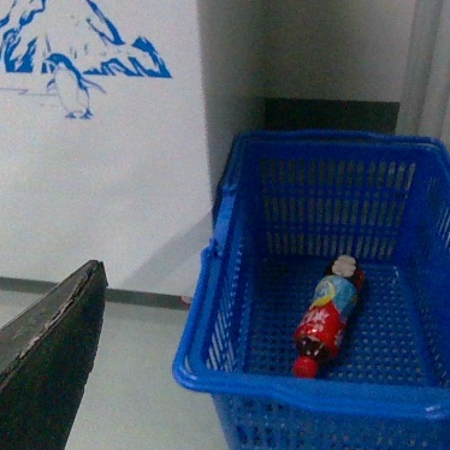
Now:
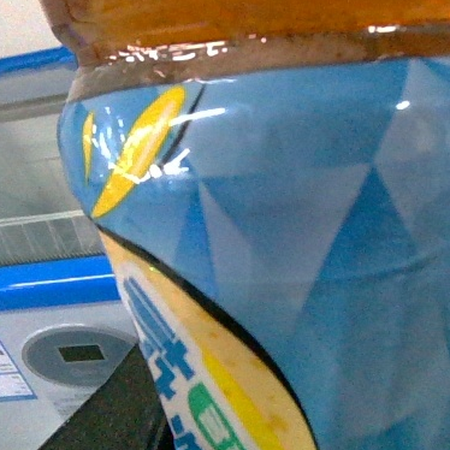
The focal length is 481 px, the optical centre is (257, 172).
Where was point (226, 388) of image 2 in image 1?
out of view
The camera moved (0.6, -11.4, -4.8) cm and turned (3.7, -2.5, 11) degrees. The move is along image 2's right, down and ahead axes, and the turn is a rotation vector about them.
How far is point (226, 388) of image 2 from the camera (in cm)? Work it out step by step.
In image 1: out of view, so can't triangulate
Depth: about 6.0 cm
